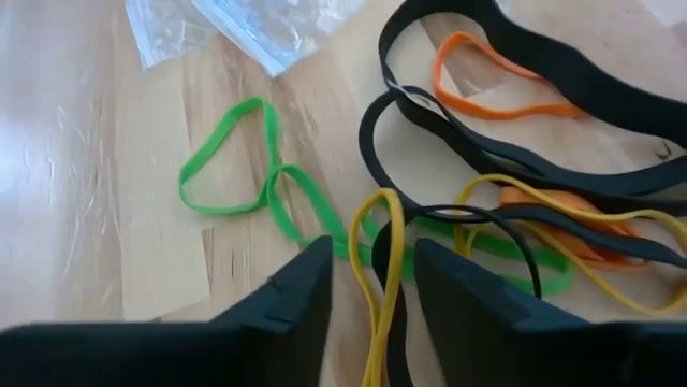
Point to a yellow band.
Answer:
(381, 270)

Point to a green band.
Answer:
(242,177)

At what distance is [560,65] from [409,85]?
0.203ft

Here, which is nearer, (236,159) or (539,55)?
(539,55)

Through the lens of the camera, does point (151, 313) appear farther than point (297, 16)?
No

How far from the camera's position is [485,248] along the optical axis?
0.428ft

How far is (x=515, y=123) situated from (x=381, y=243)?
7.8 centimetres

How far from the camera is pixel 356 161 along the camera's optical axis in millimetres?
157

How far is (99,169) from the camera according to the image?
19.0 cm

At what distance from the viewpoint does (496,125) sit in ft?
0.49

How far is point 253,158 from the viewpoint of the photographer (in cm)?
17.0

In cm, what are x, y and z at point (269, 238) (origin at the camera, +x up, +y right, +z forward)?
(-1.8, -3.4, 15.4)

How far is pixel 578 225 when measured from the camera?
0.12 m

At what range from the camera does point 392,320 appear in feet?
0.41

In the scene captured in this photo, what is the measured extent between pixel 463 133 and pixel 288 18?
12.3 centimetres

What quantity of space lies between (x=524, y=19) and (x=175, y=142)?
0.610ft

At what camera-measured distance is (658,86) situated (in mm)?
140

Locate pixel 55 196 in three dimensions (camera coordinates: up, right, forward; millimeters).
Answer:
(0, -161, 191)

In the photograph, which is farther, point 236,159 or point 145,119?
point 145,119
